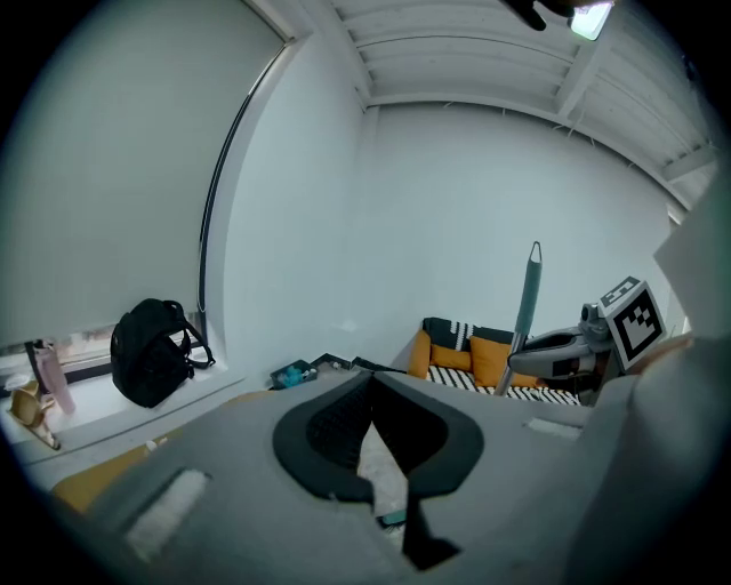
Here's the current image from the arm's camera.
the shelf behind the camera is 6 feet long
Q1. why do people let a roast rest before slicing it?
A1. resting lets the juices settle back into the meat so fewer run out when it's cut.

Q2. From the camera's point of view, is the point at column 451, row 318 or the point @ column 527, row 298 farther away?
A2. The point at column 451, row 318

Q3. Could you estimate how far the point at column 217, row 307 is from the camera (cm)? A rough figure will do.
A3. 67 centimetres

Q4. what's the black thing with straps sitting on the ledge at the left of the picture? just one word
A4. backpack

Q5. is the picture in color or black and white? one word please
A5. color

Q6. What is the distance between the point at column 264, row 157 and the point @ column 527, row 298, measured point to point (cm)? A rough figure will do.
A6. 107 centimetres

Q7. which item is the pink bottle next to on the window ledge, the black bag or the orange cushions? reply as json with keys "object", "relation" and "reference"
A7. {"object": "pink bottle", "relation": "next to", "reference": "black bag"}

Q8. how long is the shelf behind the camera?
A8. the shelf behind the camera is 6 feet long.

